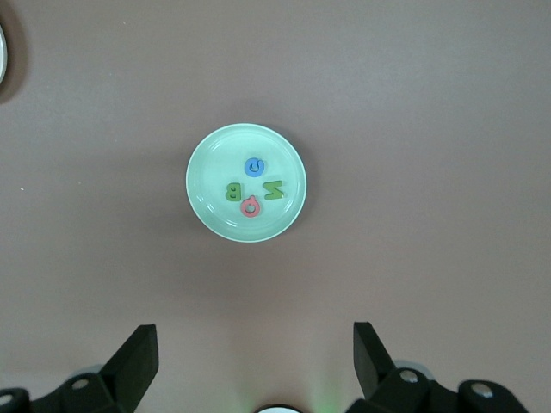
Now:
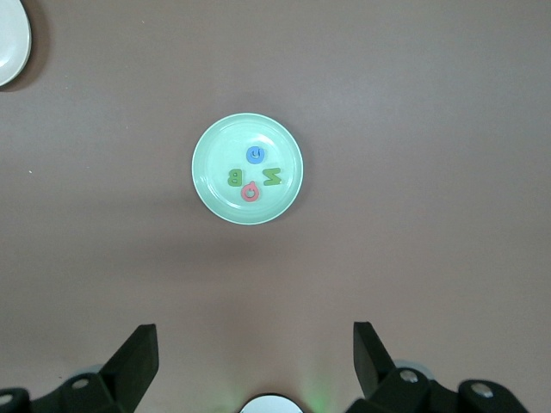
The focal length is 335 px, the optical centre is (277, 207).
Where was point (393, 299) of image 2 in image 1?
[406, 315]
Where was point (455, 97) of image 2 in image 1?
[480, 97]
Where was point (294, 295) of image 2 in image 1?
[301, 311]
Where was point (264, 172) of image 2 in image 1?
[265, 185]
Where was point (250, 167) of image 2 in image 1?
[249, 180]
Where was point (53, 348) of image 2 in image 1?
[62, 360]
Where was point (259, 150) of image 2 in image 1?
[258, 162]
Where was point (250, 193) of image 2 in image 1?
[251, 208]
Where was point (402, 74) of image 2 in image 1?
[419, 72]
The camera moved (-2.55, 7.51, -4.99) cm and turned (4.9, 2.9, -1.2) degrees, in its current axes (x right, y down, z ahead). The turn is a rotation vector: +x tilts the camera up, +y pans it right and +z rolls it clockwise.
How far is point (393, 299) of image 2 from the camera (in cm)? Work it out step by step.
In image 1: (406, 315)
Lens distortion: small
Without the rotation = (406, 315) rotated by (-4.9, -2.9, 1.2) degrees = (388, 348)
Parallax in y = 348 − 299 = 49 px
Pixels from centre = 348 − 207 = 141 px
Depth = (focal length × move down − pixels from centre × move ahead) / parallax = (335 × 7.51 − 141 × (-4.99)) / 49 = (2515.85 − (-703.59)) / 49 = 3219.44 / 49 = 65.7 cm
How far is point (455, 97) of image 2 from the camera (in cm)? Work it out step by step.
In image 1: (480, 97)
Lens distortion: small
Without the rotation = (480, 97) rotated by (-4.9, -2.9, 1.2) degrees = (455, 134)
Parallax in y = 134 − 97 = 37 px
Pixels from centre = 134 − 207 = -73 px
Depth = (focal length × move down − pixels from centre × move ahead) / parallax = (335 × 7.51 − (-73) × (-4.99)) / 37 = (2515.85 − 364.27) / 37 = 2151.58 / 37 = 58.2 cm
